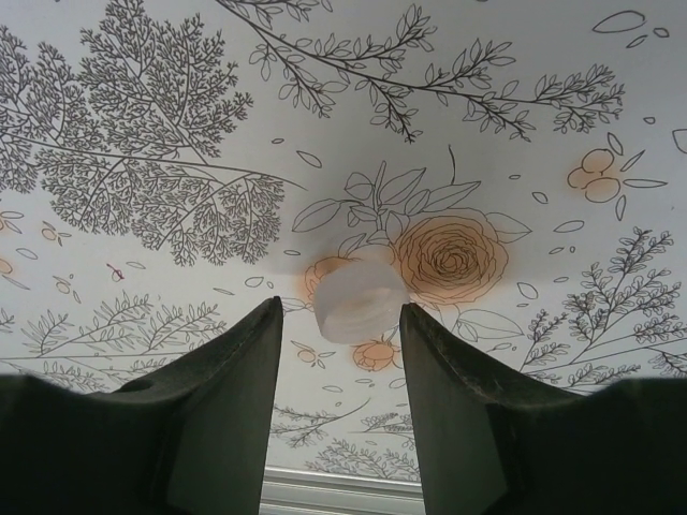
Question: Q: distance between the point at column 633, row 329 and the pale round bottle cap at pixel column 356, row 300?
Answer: ~4.1in

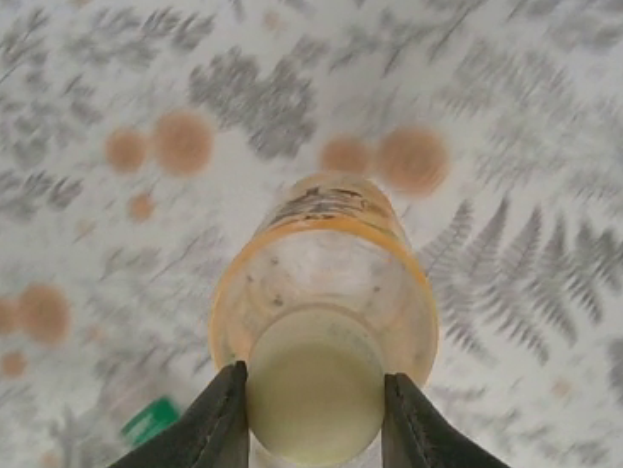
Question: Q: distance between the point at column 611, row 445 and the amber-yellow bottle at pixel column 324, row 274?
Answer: ~11.8in

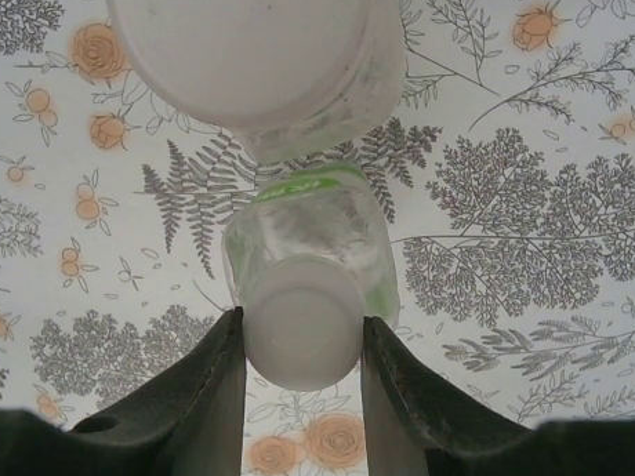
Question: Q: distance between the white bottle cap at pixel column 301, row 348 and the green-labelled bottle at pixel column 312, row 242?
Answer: ~1.8in

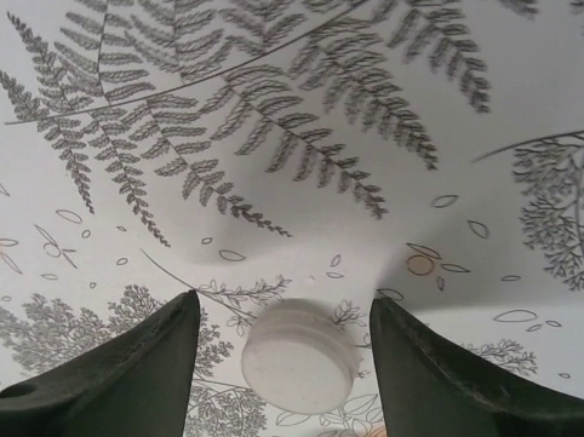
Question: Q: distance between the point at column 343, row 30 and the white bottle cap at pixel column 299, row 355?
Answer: ~4.0in

